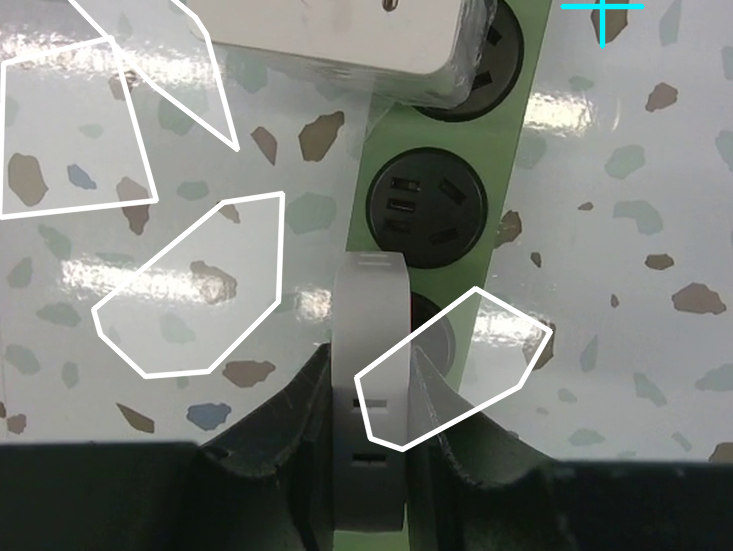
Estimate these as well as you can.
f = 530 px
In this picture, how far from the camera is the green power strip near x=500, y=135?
15.5 cm

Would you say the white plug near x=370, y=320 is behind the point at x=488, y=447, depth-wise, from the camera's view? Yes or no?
Yes

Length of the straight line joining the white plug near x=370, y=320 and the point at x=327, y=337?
8.9 cm

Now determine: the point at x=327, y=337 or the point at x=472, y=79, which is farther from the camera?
The point at x=327, y=337

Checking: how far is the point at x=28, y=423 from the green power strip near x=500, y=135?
22.0 cm

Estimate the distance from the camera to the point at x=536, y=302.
19.7 cm

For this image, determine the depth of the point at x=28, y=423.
21.9 cm

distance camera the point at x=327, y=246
19.6 cm

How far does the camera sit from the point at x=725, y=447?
20.7 cm

